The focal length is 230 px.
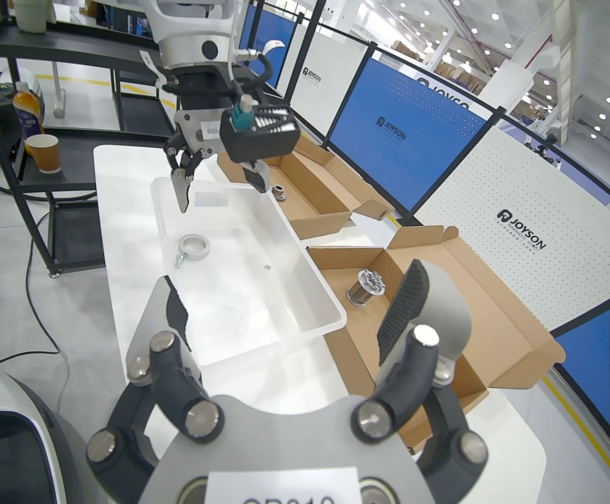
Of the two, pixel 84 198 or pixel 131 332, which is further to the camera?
pixel 84 198

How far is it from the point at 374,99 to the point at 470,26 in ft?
12.157

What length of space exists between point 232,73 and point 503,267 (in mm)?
2154

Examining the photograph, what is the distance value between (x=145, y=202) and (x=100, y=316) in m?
0.694

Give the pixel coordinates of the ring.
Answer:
(194,246)

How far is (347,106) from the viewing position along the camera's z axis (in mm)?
2476

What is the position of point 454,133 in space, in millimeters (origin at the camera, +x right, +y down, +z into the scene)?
(1233, -913, 1782)

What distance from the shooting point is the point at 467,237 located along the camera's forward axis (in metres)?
1.825

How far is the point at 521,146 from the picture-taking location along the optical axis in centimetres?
151.1

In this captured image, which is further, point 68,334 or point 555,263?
point 555,263

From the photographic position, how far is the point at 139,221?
0.377 metres

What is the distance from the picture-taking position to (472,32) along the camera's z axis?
12.349ft

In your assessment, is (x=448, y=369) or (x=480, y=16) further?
(x=480, y=16)

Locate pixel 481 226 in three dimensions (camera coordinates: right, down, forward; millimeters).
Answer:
(1403, -168, 1747)

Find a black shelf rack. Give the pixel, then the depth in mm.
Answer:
(71, 158), 689 mm

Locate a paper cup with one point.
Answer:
[44,152]

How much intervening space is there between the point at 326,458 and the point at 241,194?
1.393 ft

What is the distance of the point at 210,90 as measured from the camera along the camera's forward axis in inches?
9.12

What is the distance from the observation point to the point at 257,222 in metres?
0.476

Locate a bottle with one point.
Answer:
(27, 112)

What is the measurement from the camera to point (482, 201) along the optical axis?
1.728 meters
